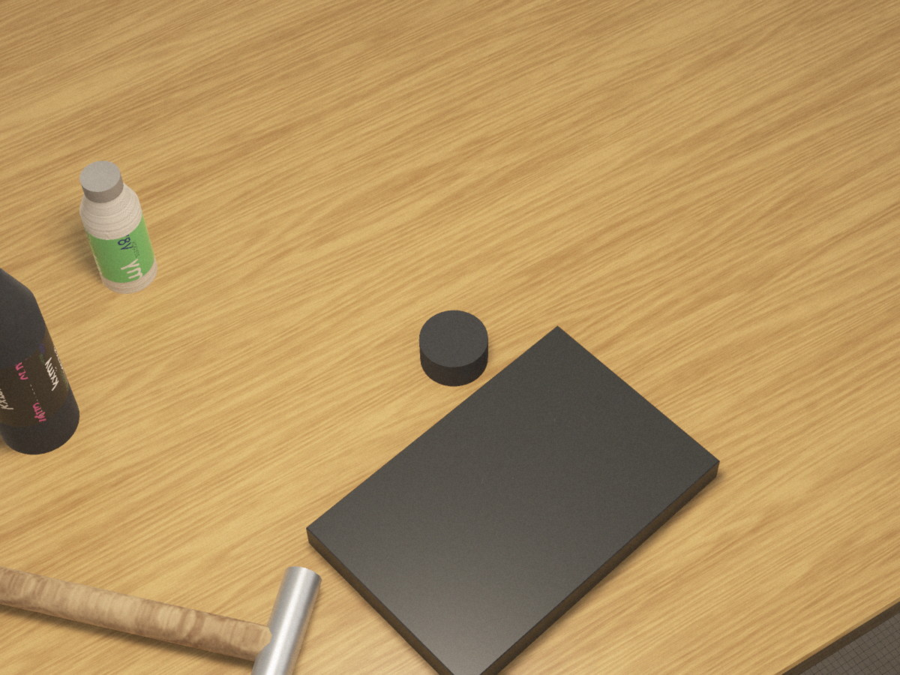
What would you say the width of the cap is?
Options: 0.10 metres | 0.05 metres
0.05 metres
The cap is how far from the camera?
Options: 0.76 metres | 1.20 metres
1.20 metres
Measure how far the bottle at <116, 229> and the cap at <454, 348> are from each other.
Options: 0.19 metres | 0.27 metres
0.27 metres
